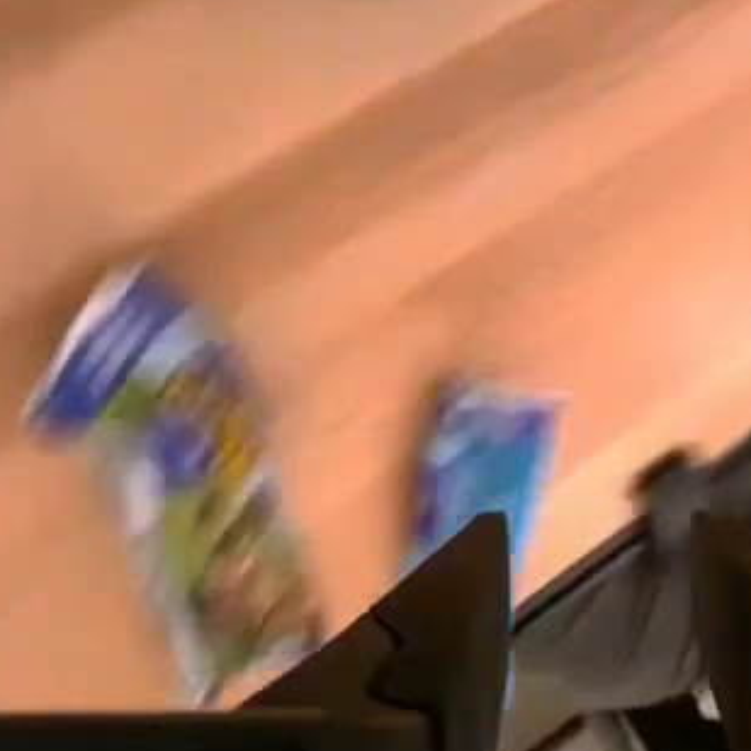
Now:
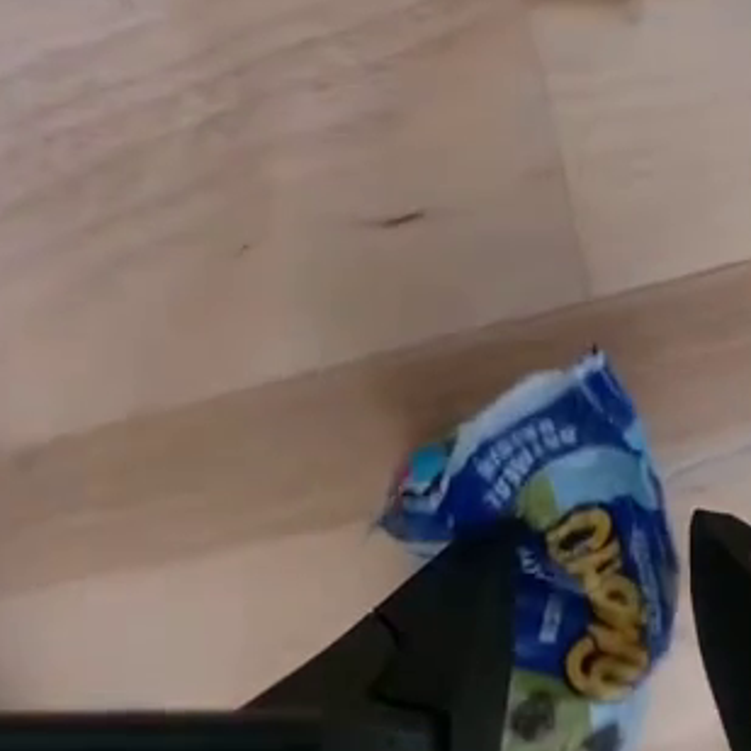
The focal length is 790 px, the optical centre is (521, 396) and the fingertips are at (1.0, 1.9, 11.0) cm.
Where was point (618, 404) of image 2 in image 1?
[176, 285]
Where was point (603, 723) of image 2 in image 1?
[243, 503]
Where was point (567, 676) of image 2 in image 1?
[207, 484]
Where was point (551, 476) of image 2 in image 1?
[153, 350]
